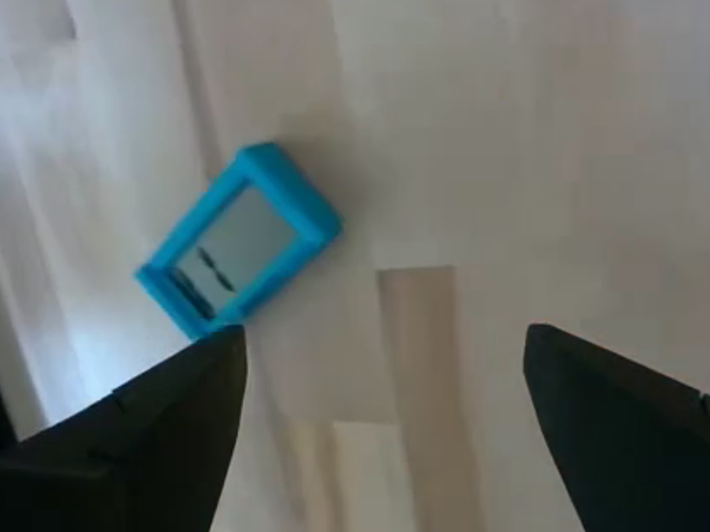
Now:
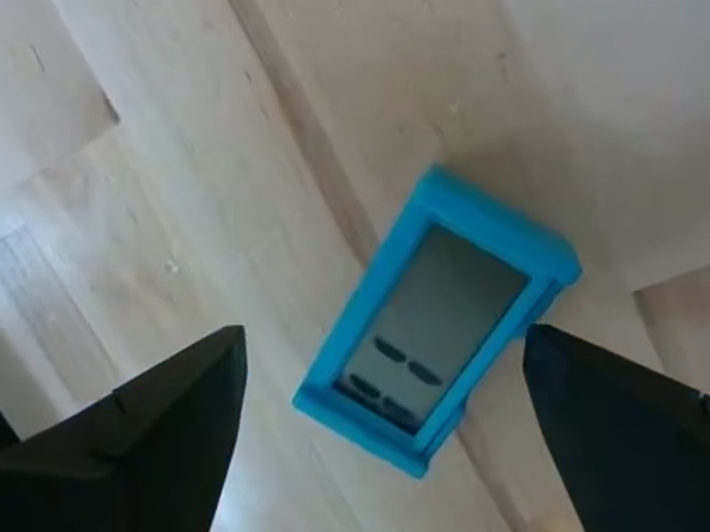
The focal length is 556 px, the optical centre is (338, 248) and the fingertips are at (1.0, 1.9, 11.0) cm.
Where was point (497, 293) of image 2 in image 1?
[278, 241]
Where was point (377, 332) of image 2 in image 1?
[200, 244]
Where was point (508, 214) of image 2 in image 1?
[303, 192]
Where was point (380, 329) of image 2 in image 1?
[202, 242]
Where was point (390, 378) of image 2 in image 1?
[202, 278]
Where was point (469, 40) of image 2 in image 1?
[311, 65]
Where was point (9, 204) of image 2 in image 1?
out of view
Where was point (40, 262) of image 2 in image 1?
out of view
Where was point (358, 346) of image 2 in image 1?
[186, 249]
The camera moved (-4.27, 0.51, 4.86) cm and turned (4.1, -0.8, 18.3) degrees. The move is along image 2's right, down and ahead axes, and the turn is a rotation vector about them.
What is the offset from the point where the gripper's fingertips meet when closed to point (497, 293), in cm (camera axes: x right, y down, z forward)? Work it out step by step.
In image 1: (278, 241)
Lens distortion: small
Without the rotation = (278, 241) rotated by (-4.1, 0.8, -18.3) degrees = (293, 298)
Parallax in x = 293 - 497 = -204 px
Pixels from centre = 293 - 338 = -45 px
Depth = (focal length × move right - pixels from centre × move ahead) / parallax = (556 × (-4.27) - (-45) × 4.86) / (-204) = (-2374.12 - (-218.7)) / (-204) = -2155.42 / (-204) = 10.6 cm
Right of the camera = (x - centre x) × depth / focal length = (497 - 338) × 10.6 / 556 = 3.0 cm
Down from the camera = (y - centre y) × depth / focal length = (293 - 248) × 10.6 / 556 = 0.9 cm
Offset = (right, down, depth) - fingertips = (3.0, 0.9, 10.6) - (1.0, 1.9, 11.0) = (2.0, -1.0, -0.4) cm
Between the fingers? maybe
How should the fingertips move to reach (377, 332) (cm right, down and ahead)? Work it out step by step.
In image 1: (200, 244)
Lens distortion: small
Without the rotation = (200, 244) rotated by (-4.1, 0.8, -18.3) degrees = (219, 326)
Parallax in x = 219 - 377 = -158 px
Pixels from centre = 219 - 338 = -119 px
Depth = (focal length × move right - pixels from centre × move ahead) / parallax = (556 × (-4.27) - (-119) × 4.86) / (-158) = (-2374.12 - (-578.34)) / (-158) = -1795.78 / (-158) = 11.4 cm
Right of the camera = (x - centre x) × depth / focal length = (377 - 338) × 11.4 / 556 = 0.8 cm
Down from the camera = (y - centre y) × depth / focal length = (332 - 248) × 11.4 / 556 = 1.7 cm
Offset = (right, down, depth) - fingertips = (0.8, 1.7, 11.4) - (1.0, 1.9, 11.0) = (-0.2, -0.2, 0.4) cm
Between the fingers? yes
